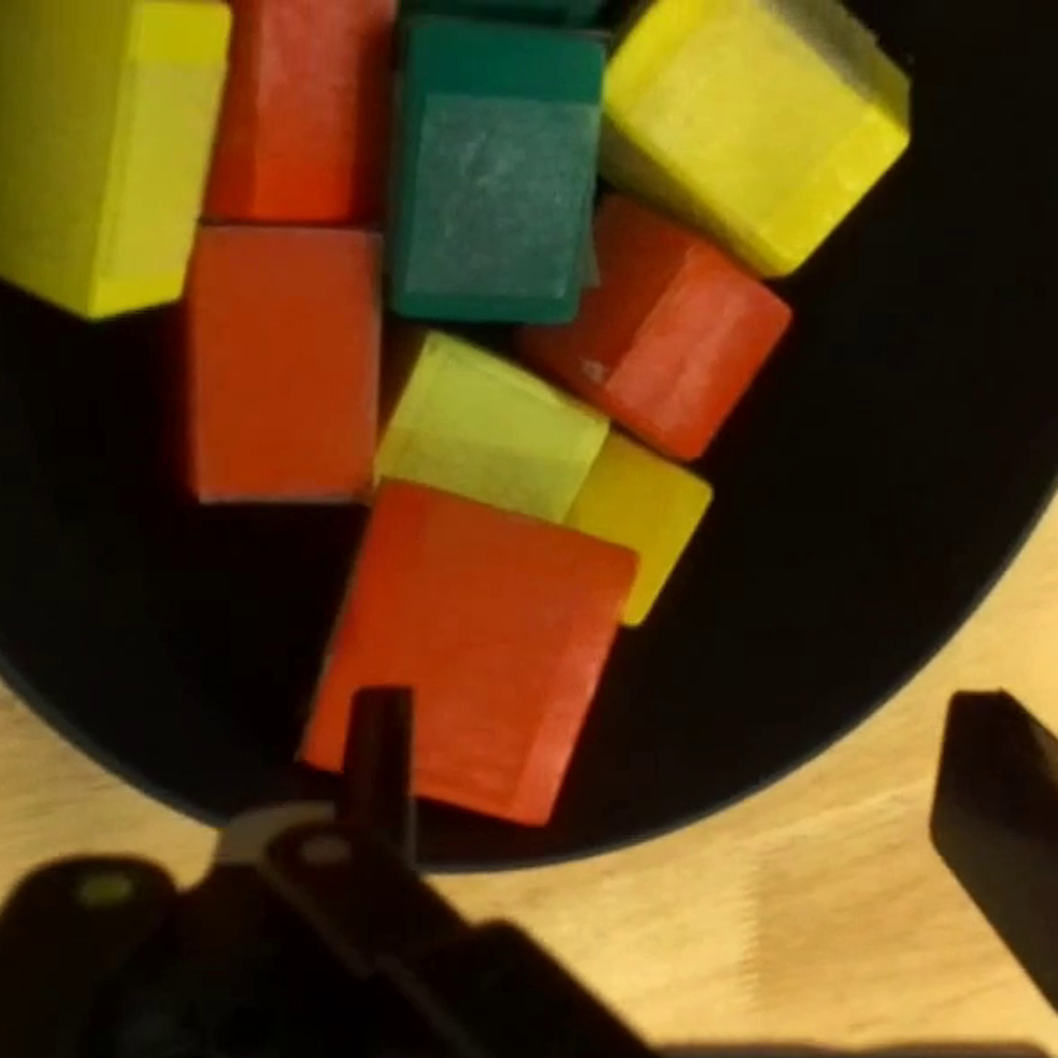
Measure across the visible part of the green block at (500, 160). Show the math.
Real size ≈ 2.8 cm
Edge pixels: (394, 154), (595, 166)
Size in pixels = √((595 − 394)² + (166 − 154)²) = 201 px
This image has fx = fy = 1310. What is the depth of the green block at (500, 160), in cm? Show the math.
Depth = focal length × real size ÷ size in pixels = 1310 × 2.8 ÷ 201 = 18.2 cm
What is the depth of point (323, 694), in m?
0.197
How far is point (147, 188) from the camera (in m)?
0.157
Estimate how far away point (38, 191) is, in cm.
15.7
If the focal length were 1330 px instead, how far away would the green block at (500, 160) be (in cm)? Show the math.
Depth = focal length × real size ÷ size in pixels = 1330 × 2.8 ÷ 201 = 18.5 cm
